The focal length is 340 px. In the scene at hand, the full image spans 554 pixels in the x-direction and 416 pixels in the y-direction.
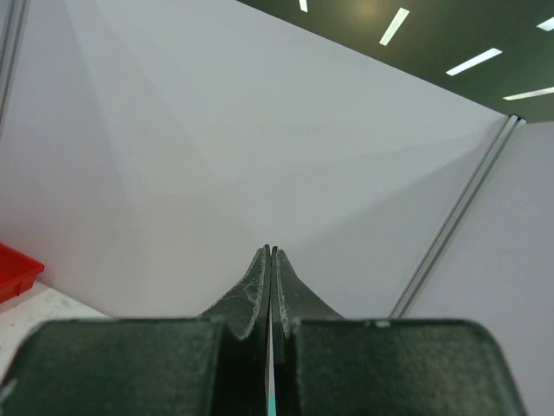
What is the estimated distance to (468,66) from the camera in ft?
6.965

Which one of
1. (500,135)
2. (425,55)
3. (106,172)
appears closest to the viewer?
(500,135)

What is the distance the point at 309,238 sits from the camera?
869mm

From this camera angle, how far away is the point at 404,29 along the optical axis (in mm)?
2152

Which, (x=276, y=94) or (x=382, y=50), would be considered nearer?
(x=276, y=94)

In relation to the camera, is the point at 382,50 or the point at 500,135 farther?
the point at 382,50

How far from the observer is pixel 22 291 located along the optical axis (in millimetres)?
938

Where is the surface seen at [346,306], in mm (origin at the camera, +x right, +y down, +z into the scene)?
(187, 257, 889)

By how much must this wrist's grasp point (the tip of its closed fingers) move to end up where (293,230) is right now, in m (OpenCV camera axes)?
(0.049, 0.036, 0.721)

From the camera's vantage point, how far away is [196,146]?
864mm

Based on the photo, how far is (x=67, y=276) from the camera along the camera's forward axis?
0.998 meters

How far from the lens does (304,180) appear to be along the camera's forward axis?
2.764 ft

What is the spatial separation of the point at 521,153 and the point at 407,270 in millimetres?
360

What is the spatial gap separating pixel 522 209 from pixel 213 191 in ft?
2.236

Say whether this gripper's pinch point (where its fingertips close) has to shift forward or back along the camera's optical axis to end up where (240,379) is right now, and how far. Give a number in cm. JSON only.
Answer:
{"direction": "back", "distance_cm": 9.6}

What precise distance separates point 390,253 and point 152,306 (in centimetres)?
67.8

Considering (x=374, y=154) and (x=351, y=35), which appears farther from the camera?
(x=351, y=35)

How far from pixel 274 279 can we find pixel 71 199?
1017 millimetres

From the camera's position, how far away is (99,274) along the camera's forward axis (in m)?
0.980

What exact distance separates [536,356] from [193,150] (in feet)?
2.618

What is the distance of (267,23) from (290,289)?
823 mm

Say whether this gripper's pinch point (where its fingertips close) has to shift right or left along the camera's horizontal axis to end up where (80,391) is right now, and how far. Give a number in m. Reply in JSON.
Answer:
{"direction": "left", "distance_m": 0.016}

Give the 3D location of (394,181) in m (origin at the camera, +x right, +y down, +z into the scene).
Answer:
(0.285, -0.065, 0.811)

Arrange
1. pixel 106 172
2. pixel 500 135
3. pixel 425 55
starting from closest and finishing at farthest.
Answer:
pixel 500 135 < pixel 106 172 < pixel 425 55

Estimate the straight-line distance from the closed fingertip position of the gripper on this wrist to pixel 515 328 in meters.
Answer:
0.603

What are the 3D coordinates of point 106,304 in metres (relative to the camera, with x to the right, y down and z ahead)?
(-0.503, 0.284, 0.998)

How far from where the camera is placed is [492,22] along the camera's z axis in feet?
6.184
